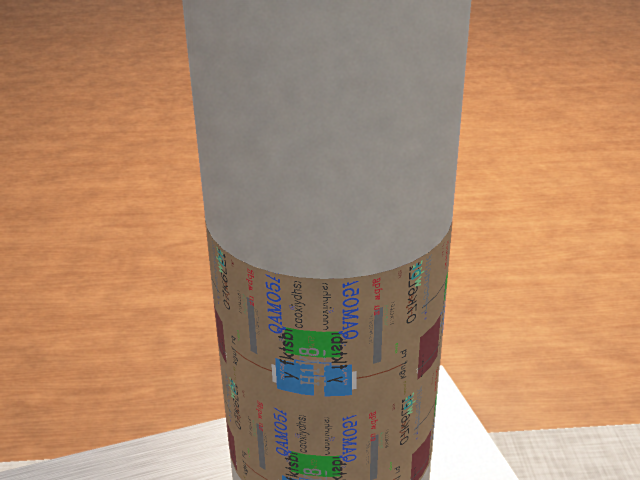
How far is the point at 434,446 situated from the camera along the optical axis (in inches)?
15.96

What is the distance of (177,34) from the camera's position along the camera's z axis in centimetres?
339.9

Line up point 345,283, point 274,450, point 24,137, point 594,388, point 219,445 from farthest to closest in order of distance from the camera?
point 24,137
point 594,388
point 219,445
point 274,450
point 345,283

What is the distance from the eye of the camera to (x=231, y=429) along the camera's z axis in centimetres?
32.9

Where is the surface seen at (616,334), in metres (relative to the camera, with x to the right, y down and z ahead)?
(0.630, 0.201, 1.758)

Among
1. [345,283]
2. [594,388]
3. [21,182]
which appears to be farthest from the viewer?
[21,182]

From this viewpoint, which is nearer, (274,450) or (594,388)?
(274,450)

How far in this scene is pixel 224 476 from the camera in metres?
0.391

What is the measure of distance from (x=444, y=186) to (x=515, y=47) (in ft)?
10.258

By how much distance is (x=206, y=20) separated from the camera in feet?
0.755

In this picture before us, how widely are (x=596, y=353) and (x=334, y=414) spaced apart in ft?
5.037

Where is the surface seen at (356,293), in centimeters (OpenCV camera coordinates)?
(1.2, 1.7, 26.3)

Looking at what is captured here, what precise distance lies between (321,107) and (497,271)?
70.23 inches

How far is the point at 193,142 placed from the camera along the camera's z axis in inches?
100.69

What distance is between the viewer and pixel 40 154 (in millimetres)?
2503

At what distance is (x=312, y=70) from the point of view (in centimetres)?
22.2

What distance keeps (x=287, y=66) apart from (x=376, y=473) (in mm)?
165

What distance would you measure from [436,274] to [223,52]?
0.105 metres

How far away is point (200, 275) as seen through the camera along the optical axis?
1961 mm

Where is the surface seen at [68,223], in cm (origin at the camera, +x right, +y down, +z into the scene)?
(-65.8, -4.3, 216.7)

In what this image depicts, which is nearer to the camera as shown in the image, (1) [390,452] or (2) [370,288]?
(2) [370,288]

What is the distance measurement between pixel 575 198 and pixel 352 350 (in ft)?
6.833
